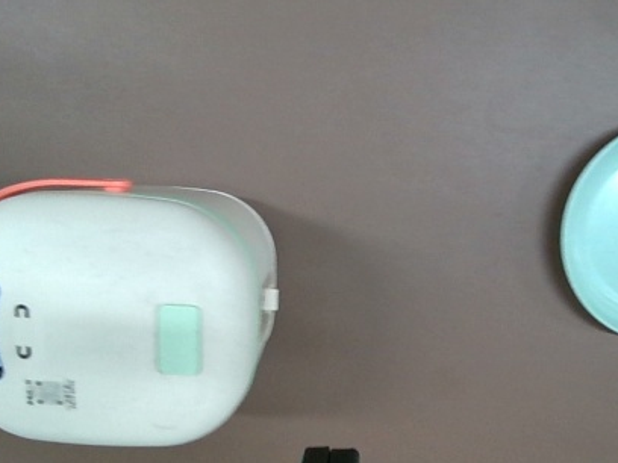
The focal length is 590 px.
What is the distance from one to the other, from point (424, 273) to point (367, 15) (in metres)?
0.23

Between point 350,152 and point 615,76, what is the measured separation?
0.779 ft

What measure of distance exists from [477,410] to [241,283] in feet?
0.96

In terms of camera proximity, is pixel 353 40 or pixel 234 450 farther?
pixel 234 450

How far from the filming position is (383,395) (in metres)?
0.54

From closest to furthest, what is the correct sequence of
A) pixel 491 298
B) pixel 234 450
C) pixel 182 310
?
pixel 182 310 → pixel 491 298 → pixel 234 450

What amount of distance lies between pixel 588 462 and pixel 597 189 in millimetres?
265

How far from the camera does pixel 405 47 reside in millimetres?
497

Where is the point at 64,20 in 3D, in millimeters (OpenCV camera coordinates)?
(-203, -176, 520)

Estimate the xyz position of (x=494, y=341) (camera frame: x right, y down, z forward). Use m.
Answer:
(0.171, 0.102, 0.521)

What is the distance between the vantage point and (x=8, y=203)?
0.37 metres

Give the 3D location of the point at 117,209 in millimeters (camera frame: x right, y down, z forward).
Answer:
(-111, -12, 357)

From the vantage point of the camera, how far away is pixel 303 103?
0.51 m

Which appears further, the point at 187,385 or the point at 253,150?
the point at 253,150

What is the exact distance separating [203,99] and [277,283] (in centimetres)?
17.2

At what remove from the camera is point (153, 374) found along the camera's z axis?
35.9cm

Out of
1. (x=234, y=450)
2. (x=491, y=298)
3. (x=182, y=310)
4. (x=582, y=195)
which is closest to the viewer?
(x=182, y=310)

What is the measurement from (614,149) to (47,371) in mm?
455

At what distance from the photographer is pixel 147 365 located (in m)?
0.36

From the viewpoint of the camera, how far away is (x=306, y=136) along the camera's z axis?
0.51m

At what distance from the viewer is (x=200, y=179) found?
0.53 metres

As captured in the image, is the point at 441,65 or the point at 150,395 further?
the point at 441,65

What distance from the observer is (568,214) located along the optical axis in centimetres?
48.0
